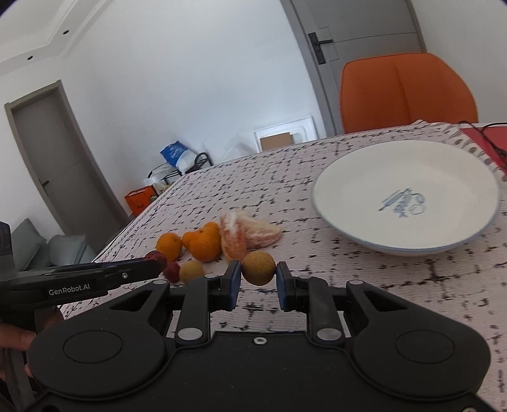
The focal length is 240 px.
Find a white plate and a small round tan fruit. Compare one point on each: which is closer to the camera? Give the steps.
White plate: at (404, 198), depth ≈ 23.0 cm
Small round tan fruit: at (257, 265), depth ≈ 12.5 cm
Depths: 12.5 < 23.0
Answer: small round tan fruit
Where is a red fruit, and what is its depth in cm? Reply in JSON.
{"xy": [173, 266], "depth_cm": 25.4}
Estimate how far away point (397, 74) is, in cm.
57.7
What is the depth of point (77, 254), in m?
1.212
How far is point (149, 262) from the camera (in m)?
0.197
